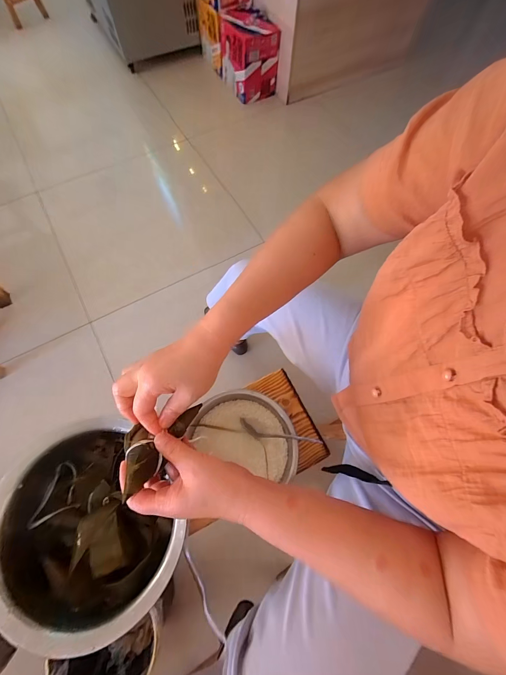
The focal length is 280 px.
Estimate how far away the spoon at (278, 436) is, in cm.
47.7
